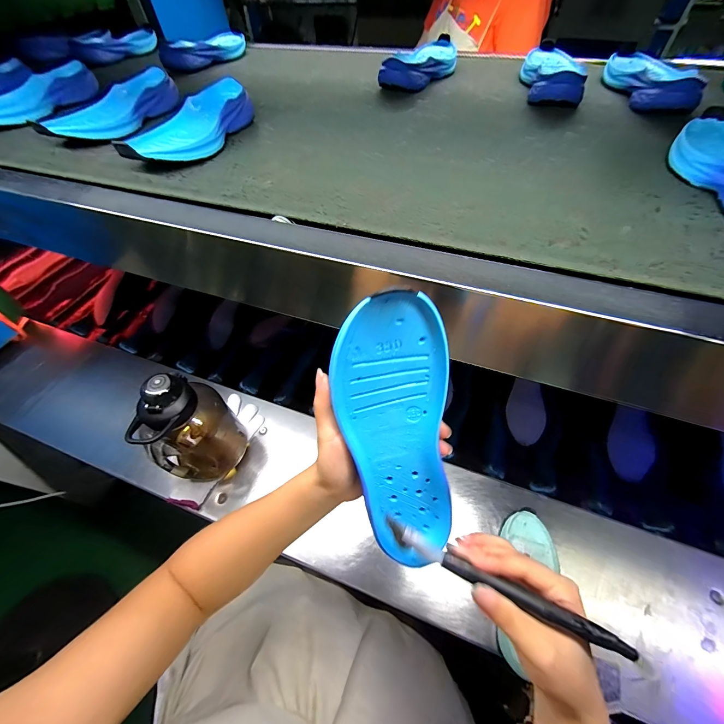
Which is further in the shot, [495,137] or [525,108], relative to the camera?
[525,108]

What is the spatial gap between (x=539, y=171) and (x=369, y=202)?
0.692ft

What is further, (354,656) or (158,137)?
(158,137)

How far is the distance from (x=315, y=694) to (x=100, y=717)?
8.33 inches

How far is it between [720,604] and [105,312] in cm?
135.8

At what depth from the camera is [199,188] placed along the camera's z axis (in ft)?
1.25

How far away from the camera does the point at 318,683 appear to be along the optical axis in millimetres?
329

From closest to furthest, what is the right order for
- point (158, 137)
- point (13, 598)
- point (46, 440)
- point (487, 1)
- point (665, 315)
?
point (665, 315) < point (158, 137) < point (46, 440) < point (487, 1) < point (13, 598)

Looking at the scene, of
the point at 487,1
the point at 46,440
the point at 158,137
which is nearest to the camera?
the point at 158,137

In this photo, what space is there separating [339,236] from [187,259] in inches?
30.25

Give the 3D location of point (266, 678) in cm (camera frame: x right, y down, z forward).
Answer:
(-10.2, 34.1, 33.7)

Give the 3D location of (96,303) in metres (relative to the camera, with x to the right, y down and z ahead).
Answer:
(-0.717, -0.157, 0.846)

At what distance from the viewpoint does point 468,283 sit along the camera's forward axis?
259mm

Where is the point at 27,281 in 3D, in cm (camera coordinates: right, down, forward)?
(-93.6, -22.5, 87.7)

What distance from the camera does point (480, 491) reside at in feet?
1.80

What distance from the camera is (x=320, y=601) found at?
41.2cm

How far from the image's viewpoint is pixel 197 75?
671 millimetres

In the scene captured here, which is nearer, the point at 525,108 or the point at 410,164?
the point at 410,164

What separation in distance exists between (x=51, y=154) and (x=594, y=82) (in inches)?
35.28

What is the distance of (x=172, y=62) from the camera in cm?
64.7

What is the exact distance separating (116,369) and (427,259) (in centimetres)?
78.4

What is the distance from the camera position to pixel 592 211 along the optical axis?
0.32m

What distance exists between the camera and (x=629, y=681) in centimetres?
40.7
